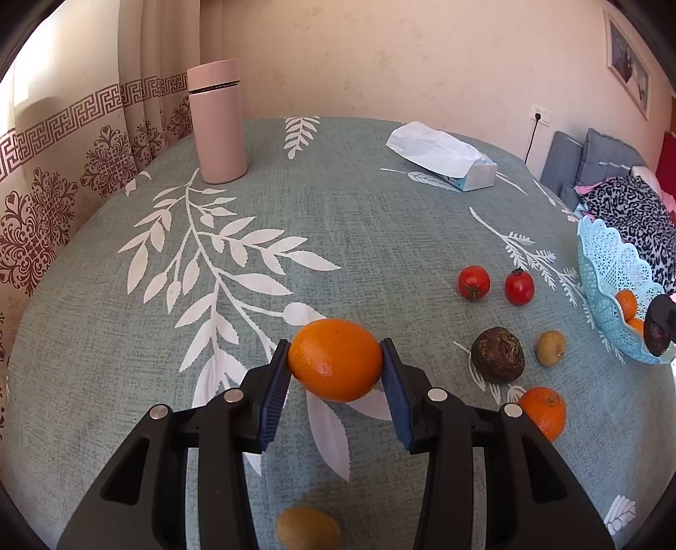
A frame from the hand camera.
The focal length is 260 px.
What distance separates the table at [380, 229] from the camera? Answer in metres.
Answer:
0.239 metres
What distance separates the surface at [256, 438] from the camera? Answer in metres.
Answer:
0.064 metres
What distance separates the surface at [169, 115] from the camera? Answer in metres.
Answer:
0.473 metres
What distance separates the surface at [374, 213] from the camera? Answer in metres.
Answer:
0.255 metres
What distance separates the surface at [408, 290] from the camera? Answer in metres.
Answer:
0.191 metres
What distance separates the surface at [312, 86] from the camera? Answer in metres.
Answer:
0.803 metres
